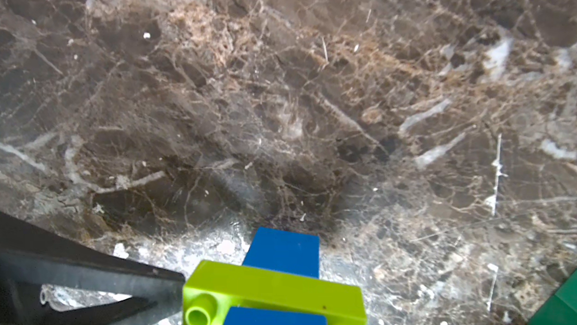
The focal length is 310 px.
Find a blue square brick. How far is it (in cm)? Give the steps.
Location: (283, 252)
Edges: (250, 246), (319, 257)
Size in pixels = √((319 − 250)² + (257 − 246)²) = 70 px
Real size ≈ 3.1 cm
Depth = focal length × real size / size in pixels = 310 × 3.1 / 70 = 13.7 cm
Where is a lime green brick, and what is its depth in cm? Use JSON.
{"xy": [222, 286], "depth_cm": 11.0}
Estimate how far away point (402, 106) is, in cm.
13.9
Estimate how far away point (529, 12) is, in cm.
12.4
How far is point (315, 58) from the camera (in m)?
0.14
